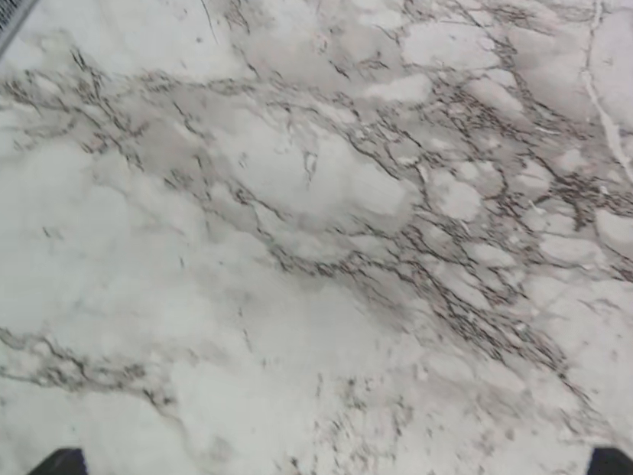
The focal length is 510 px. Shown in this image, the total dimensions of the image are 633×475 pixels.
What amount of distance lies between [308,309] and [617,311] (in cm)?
15.1

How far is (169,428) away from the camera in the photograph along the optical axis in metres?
0.246

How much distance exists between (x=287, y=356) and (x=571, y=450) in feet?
0.437

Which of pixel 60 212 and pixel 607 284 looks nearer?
pixel 607 284

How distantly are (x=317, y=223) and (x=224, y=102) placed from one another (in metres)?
0.089

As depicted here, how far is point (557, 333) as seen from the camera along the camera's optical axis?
25.1cm

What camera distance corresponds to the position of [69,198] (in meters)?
0.280

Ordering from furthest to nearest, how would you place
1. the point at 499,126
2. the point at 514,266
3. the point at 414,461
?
the point at 499,126 → the point at 514,266 → the point at 414,461

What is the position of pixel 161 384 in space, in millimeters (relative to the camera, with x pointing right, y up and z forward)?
(-73, -64, 252)

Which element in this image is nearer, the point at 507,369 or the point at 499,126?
the point at 507,369

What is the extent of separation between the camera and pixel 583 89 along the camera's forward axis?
288 mm

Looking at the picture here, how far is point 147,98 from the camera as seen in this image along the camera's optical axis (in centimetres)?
29.6

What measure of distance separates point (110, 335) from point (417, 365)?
14.9 centimetres

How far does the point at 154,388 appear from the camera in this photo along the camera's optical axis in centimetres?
25.1

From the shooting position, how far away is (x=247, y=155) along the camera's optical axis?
0.284 metres

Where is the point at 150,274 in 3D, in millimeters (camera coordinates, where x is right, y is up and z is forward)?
(-84, -17, 267)

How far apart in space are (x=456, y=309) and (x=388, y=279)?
0.035 metres

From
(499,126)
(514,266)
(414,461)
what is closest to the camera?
(414,461)

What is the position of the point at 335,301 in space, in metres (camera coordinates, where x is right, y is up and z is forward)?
(0.010, -0.029, 0.260)

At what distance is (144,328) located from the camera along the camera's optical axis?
0.851 feet

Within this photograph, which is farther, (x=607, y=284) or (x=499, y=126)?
(x=499, y=126)

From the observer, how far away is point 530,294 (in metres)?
0.257
